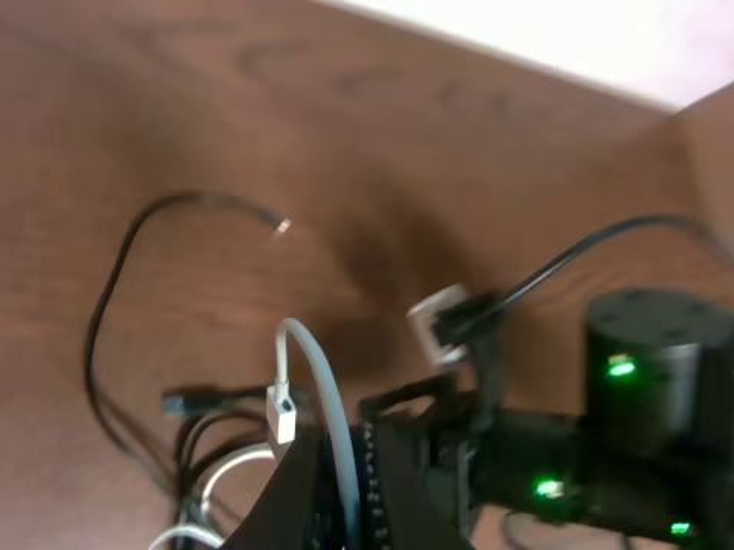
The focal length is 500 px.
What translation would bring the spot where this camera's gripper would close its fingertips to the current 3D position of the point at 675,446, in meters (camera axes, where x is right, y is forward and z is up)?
(0.135, 0.119, -0.039)

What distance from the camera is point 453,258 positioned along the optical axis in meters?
0.503

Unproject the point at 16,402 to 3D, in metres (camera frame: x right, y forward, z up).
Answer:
(-0.218, 0.296, -0.079)

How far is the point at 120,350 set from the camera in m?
0.333

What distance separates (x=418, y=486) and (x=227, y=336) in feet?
1.063

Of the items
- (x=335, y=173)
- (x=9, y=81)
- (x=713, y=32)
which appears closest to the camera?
(x=9, y=81)

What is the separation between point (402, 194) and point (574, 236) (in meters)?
0.248

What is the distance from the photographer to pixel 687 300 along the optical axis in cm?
22.3

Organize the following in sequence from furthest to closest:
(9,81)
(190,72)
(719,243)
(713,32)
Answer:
(719,243)
(713,32)
(190,72)
(9,81)

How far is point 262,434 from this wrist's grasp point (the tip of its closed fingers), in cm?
29.5

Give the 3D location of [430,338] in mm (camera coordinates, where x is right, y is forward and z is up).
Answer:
(35, 282, -36)

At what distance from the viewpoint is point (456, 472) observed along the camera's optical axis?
0.805 ft

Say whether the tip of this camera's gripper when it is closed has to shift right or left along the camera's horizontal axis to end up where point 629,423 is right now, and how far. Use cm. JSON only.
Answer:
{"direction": "right", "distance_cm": 11.9}

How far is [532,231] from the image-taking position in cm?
57.3

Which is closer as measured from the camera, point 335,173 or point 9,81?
point 9,81

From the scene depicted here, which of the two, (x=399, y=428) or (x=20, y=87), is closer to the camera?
(x=399, y=428)

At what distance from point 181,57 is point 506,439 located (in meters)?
0.379

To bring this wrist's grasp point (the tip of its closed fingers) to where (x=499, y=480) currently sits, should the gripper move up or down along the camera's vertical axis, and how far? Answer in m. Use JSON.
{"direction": "down", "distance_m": 0.074}

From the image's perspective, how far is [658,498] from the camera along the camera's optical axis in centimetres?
23.0

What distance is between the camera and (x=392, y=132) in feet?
1.651

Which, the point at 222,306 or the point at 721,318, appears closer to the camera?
the point at 721,318

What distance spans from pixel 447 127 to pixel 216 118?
254 millimetres

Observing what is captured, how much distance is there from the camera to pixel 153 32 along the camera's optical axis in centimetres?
39.8

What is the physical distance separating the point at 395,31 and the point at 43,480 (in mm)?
515

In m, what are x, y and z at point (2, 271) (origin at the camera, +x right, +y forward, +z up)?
(-0.235, 0.308, 0.003)

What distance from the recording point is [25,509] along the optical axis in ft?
0.940

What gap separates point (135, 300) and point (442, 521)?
0.333 m
